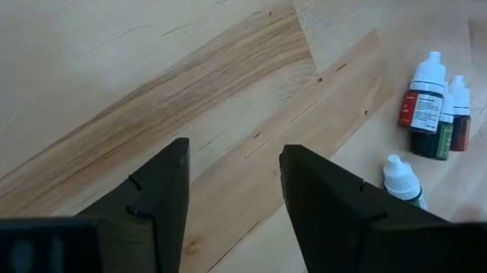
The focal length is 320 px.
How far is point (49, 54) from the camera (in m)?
0.097
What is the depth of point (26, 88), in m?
0.096
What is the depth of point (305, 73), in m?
0.150
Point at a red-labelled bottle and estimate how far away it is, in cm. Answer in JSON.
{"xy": [421, 108], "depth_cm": 18.0}
